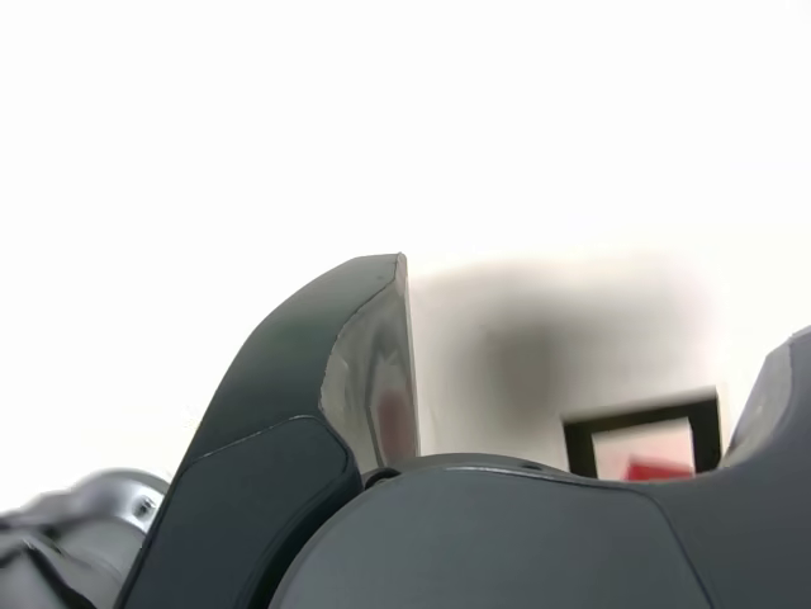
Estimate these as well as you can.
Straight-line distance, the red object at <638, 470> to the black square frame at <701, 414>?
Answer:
Approx. 5.3cm
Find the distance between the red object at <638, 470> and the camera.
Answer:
Approx. 32.1cm
